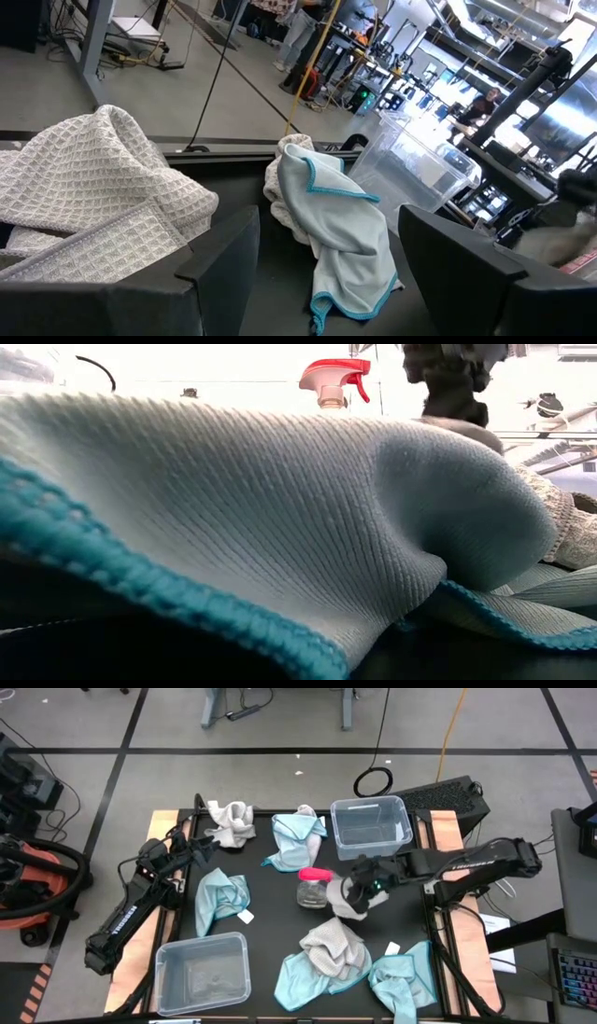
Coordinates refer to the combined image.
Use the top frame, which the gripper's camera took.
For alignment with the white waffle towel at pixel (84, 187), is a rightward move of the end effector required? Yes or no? no
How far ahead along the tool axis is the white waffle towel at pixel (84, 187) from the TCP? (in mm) 107
